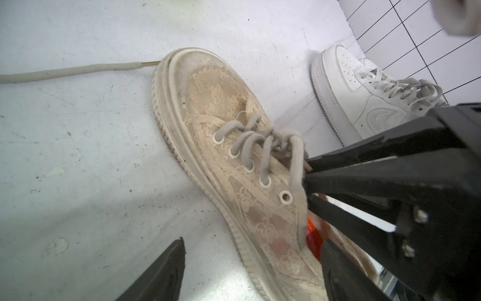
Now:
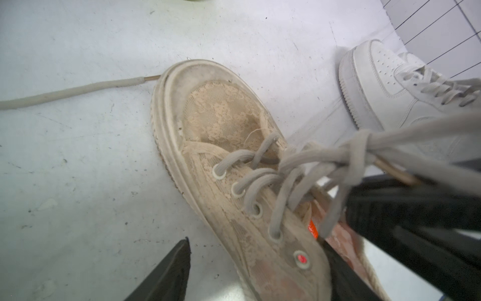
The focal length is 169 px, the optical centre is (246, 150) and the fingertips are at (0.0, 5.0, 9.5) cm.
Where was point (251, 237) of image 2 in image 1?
[245, 189]
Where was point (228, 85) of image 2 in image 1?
[222, 71]
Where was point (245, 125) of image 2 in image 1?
[236, 107]
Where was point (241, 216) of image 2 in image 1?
[237, 173]
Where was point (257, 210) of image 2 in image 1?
[251, 166]
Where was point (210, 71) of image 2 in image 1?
[206, 57]
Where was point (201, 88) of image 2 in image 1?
[199, 71]
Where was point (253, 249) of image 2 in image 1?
[247, 199]
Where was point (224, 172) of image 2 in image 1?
[222, 138]
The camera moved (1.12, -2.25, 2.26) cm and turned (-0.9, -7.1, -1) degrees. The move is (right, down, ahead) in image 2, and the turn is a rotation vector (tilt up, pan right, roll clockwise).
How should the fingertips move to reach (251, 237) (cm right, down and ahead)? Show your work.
Match in image 1: (245, 189)
Lens distortion: small
Corrected for the turn = (245, 189) rotated by (0.9, 7.1, 1) degrees = (265, 187)
Parallax in y = 187 - 237 = -50 px
Pixels from centre = 187 - 150 = 37 px
Depth = (focal length × move down - pixels from centre × move ahead) / parallax = (169 × (-2.25) - 37 × 2.26) / (-50) = (-380.25 - 83.62) / (-50) = -463.87 / (-50) = 9.3 cm
Right of the camera ≈ 0.2 cm
Down from the camera ≈ 4.5 cm
From the fingertips = (right, down, depth) - fingertips = (0.2, 4.5, 9.3) - (0.0, 5.0, 9.5) = (0.2, -0.5, -0.2) cm
Between the fingers? yes
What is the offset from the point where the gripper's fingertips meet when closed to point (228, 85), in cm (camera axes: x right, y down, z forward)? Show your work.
Match in image 1: (222, 71)
Lens distortion: small, but non-square pixels can throw off triangulation
Depth by eye ≈ 13.2 cm
Right of the camera ≈ -1.4 cm
Down from the camera ≈ -4.8 cm
From the fingertips = (right, down, depth) - fingertips = (-1.4, -4.8, 13.2) - (0.0, 5.0, 9.5) = (-1.4, -9.8, 3.7) cm
Between the fingers? no
